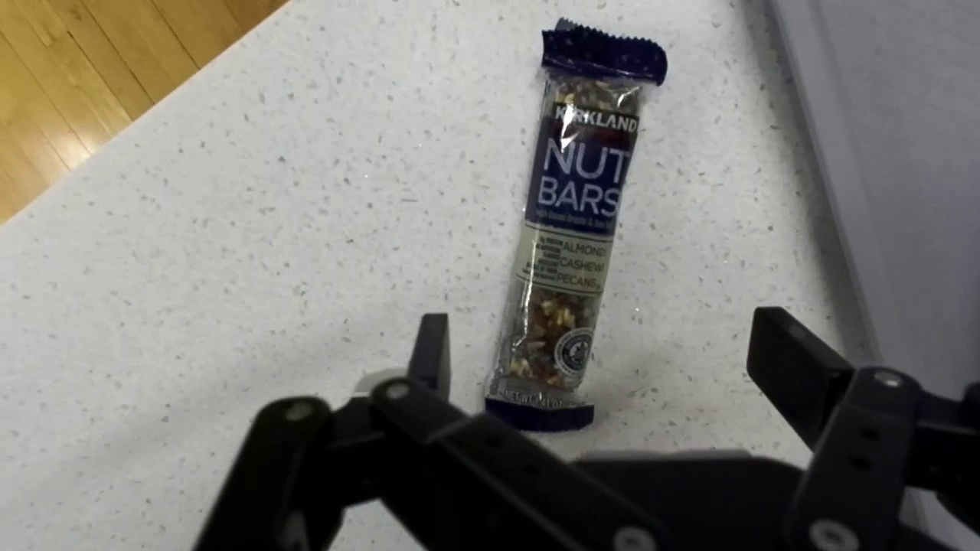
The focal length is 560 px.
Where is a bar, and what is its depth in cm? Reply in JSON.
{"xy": [570, 229], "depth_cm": 20.8}
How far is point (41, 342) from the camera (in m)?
0.255
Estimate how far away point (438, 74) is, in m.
0.220
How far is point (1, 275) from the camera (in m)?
0.250
